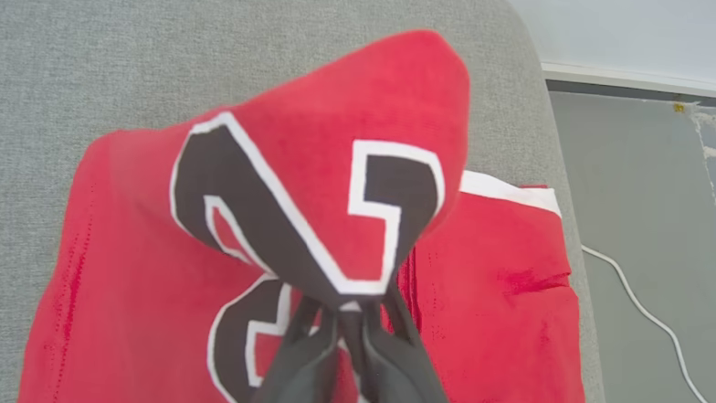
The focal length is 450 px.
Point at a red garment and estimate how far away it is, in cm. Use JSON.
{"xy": [120, 341], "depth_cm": 22.1}
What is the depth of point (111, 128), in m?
0.244
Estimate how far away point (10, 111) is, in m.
0.231
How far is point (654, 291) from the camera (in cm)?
73.8
